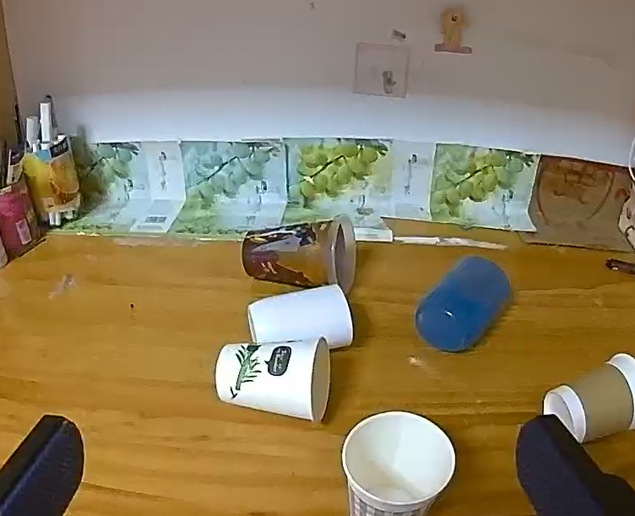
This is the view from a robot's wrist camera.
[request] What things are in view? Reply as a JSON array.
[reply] ["white cup", "white cup with green leaf print", "checked paper cup", "blue cup", "brown patterned cup", "cup with tan sleeve", "grape-patterned sheets", "containers with pens", "small clip figure on the wall", "gripper fingers"]
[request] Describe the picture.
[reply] Several cups, most lying on their sides, are scattered on a wooden tabletop in front of a wall lined with grape-patterned sheets, with dark gripper fingers at the lower edges.
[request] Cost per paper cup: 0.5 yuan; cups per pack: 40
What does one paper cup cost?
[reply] One paper cup costs 0.5 yuan.
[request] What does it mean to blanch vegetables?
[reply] Boil briefly, then cool in ice water
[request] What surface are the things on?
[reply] A wooden tabletop
[request] Tell me if the plain white cup seen at (302, 317) is beyond 40in from the camera. Return a boolean.
[reply] False
